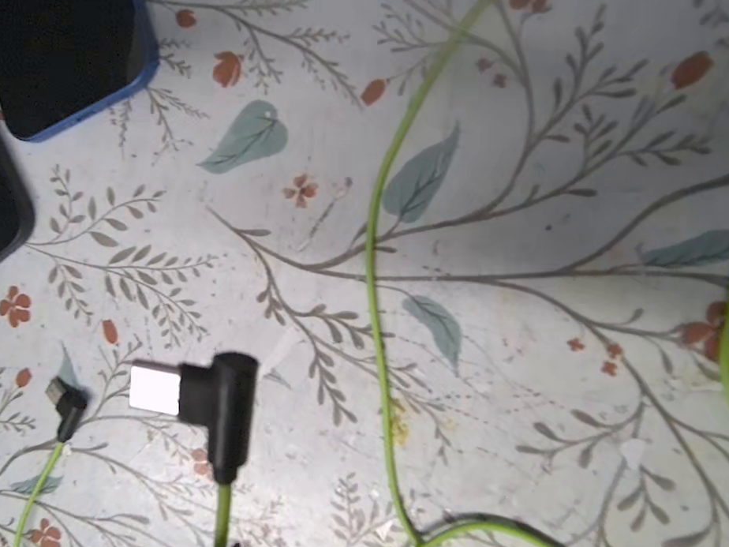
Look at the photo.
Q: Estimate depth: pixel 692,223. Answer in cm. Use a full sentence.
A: The distance from the camera to pixel 692,223 is 17.7 centimeters.
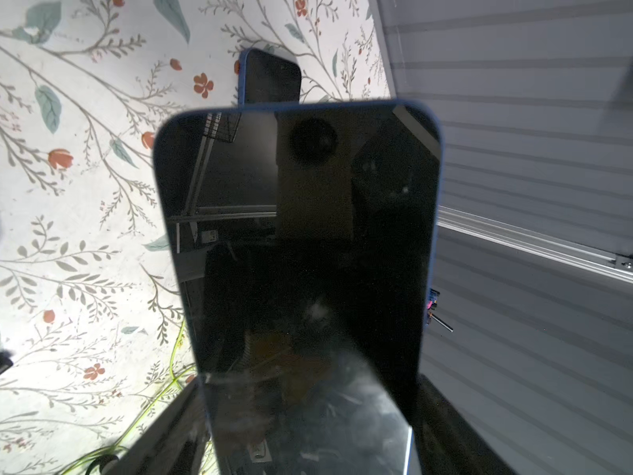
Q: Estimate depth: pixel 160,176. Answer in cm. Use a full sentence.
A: The distance from the camera to pixel 160,176 is 6.2 centimeters.
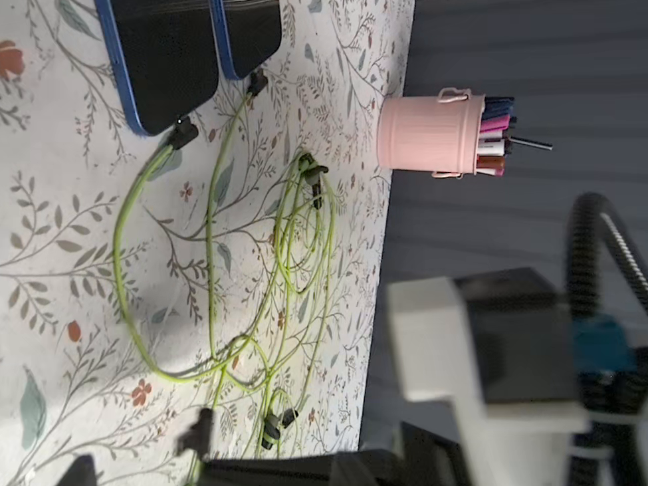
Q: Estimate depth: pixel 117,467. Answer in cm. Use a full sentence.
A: The distance from the camera to pixel 117,467 is 20.9 centimeters.
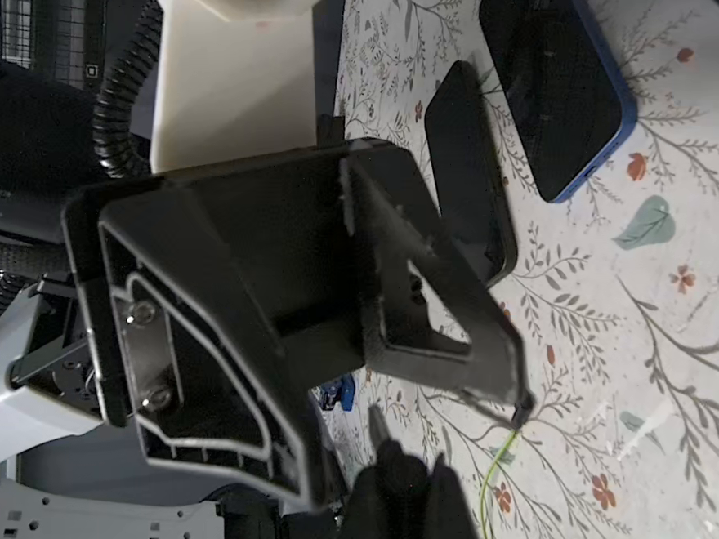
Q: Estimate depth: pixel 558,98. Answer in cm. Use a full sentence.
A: The distance from the camera to pixel 558,98 is 26.2 centimeters.
